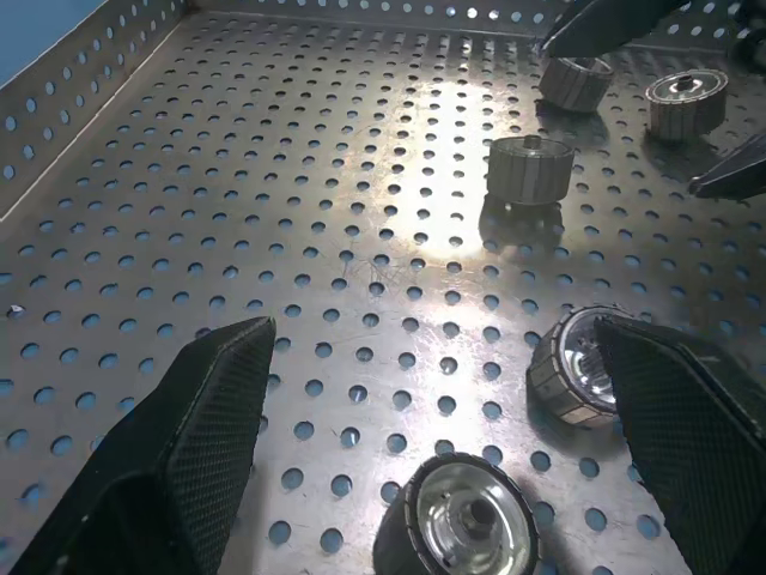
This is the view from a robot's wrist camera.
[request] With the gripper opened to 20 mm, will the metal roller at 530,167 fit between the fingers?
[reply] No
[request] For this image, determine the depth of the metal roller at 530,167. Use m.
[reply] 0.195 m
